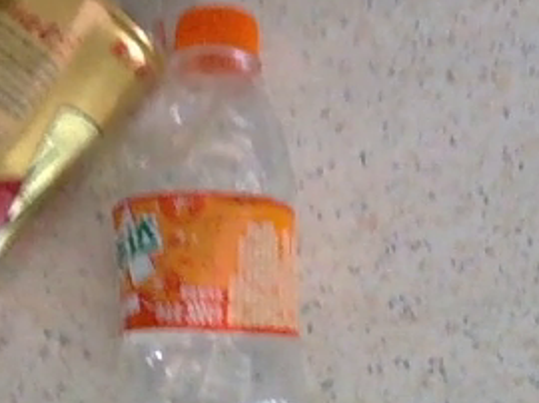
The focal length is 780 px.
Ignore everything else; how wide is the orange label, in millimeters? 53
how far away is the orange label from the camera in this shot
Use millimeters. 227
